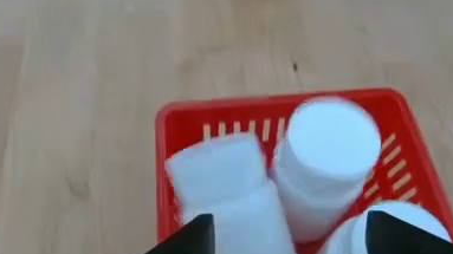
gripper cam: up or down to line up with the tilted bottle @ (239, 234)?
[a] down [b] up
a
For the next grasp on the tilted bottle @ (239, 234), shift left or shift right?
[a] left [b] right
a
